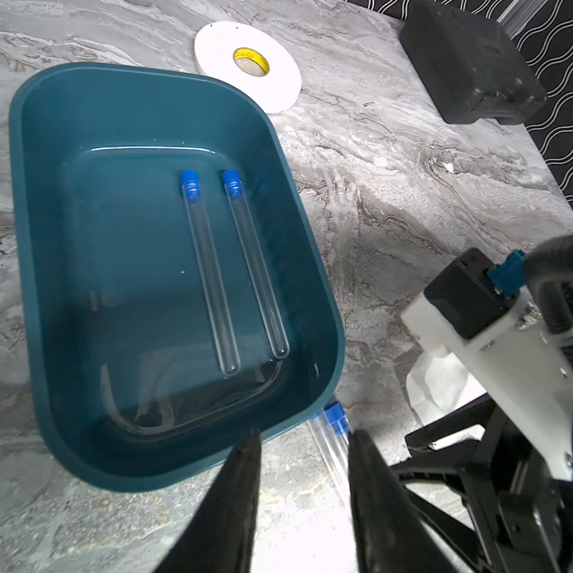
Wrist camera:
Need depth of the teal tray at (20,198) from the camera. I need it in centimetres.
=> approx. 16.3cm
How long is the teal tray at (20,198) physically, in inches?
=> approx. 9.6in
